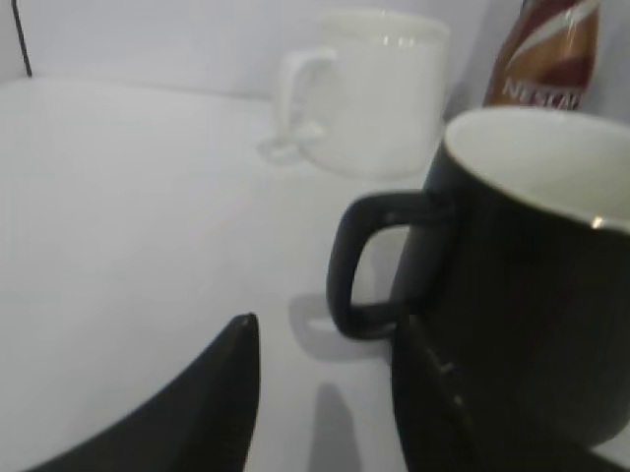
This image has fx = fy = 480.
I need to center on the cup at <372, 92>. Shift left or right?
right
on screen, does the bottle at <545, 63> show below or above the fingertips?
above
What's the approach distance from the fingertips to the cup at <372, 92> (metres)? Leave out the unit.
0.18
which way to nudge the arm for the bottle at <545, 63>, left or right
right
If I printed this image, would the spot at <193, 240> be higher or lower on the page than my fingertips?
higher
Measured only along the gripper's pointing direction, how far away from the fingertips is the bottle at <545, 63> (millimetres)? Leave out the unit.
194
